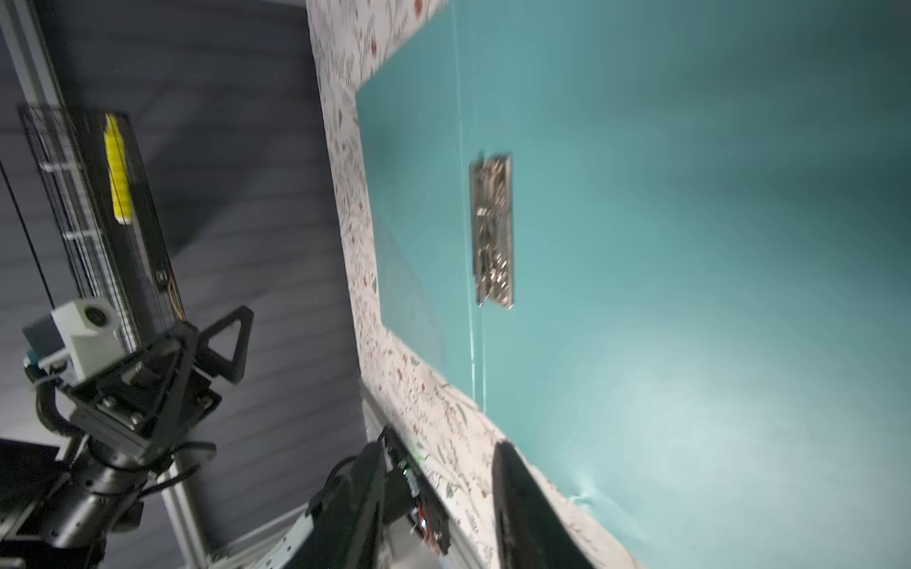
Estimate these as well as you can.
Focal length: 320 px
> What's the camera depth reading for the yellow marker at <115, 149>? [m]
Approximately 0.382 meters
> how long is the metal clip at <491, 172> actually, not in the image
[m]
Approximately 0.099 meters
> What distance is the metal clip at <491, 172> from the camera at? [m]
Approximately 0.222 meters
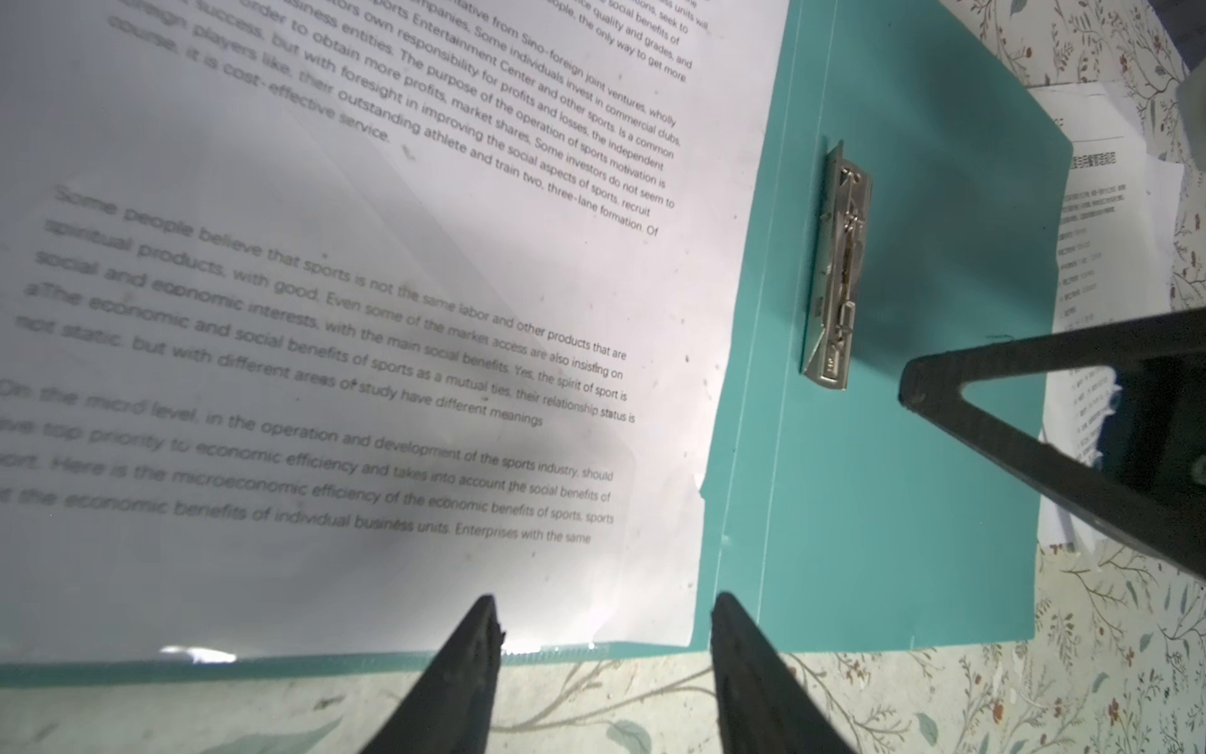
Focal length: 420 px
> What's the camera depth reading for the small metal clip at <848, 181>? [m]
Approximately 0.184 meters
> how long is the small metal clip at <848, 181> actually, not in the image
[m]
Approximately 0.093 meters
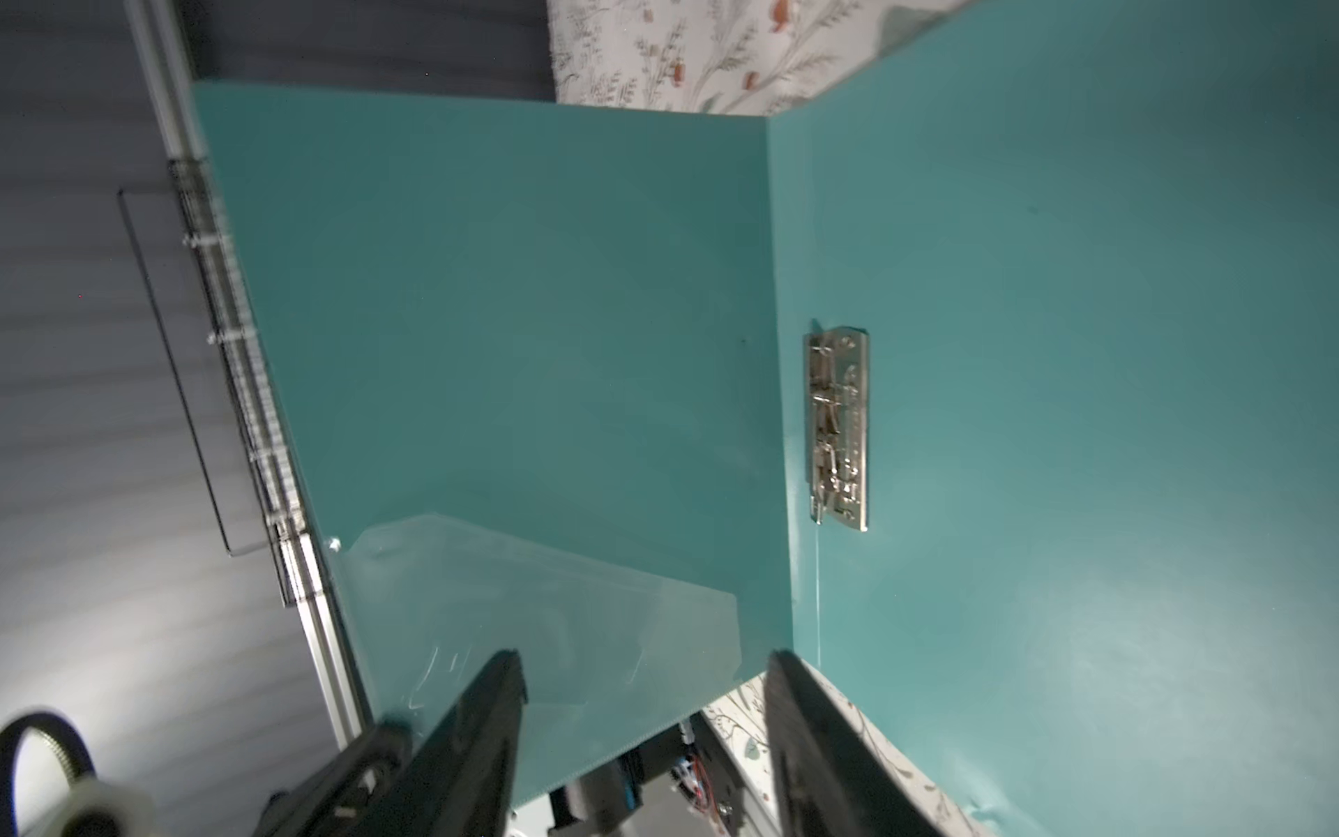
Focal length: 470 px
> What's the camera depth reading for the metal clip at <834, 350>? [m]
Approximately 0.241 meters
